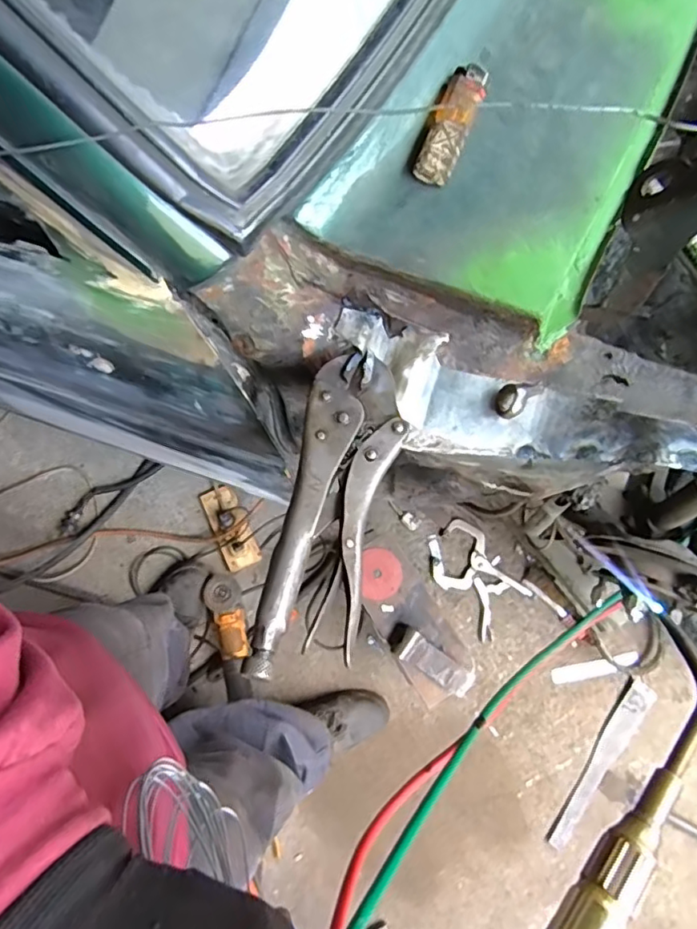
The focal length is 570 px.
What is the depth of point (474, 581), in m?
1.34
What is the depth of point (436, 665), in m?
1.04
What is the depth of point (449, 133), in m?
0.34
